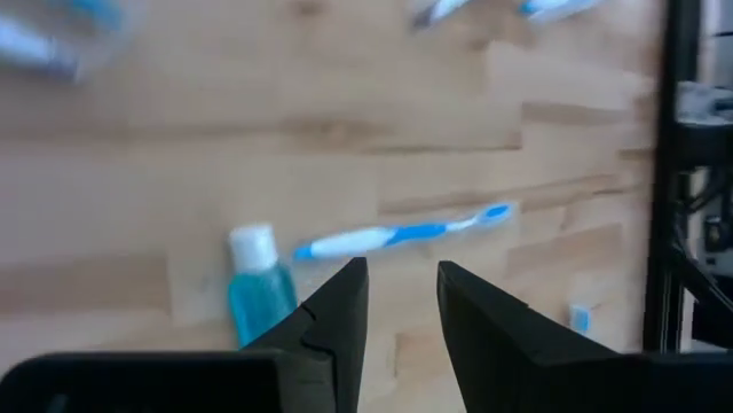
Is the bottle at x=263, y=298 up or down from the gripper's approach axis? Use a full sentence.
To aim directly at the bottle at x=263, y=298, the end effector must shift, in its own frame, down.
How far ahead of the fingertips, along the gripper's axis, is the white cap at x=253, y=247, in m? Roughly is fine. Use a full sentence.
For the fingertips to be even with the white cap at x=253, y=247, the arm must advance 0.08 metres.
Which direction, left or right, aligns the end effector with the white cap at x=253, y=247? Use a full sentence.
In the photo, the white cap at x=253, y=247 is found to the left of the gripper.
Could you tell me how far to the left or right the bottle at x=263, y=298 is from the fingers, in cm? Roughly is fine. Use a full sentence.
To be in line with the bottle at x=263, y=298, the fingertips should slide 7 centimetres left.
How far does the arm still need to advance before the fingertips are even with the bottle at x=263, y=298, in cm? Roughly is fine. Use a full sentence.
The along-axis distance from the fingertips to the bottle at x=263, y=298 works out to 7 centimetres.
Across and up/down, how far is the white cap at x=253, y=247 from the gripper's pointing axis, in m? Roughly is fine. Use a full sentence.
The alignment correction needed for the white cap at x=253, y=247 in gripper coordinates is 0.07 metres left and 0.03 metres down.
